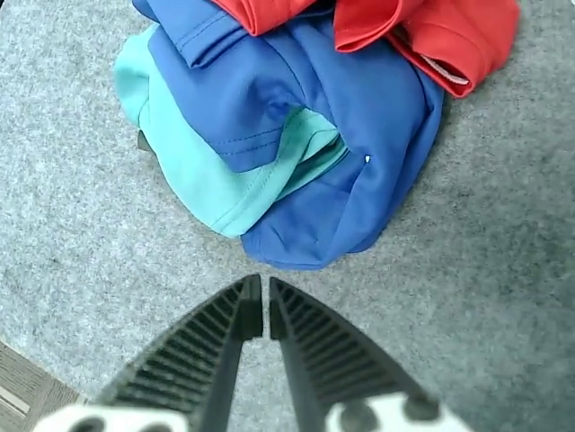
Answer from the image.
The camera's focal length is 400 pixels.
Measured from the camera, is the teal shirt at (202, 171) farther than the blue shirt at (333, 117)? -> yes
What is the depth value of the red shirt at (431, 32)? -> about 0.213 m
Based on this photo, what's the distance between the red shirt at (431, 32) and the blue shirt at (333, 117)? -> about 0.072 m
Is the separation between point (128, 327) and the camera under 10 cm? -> no
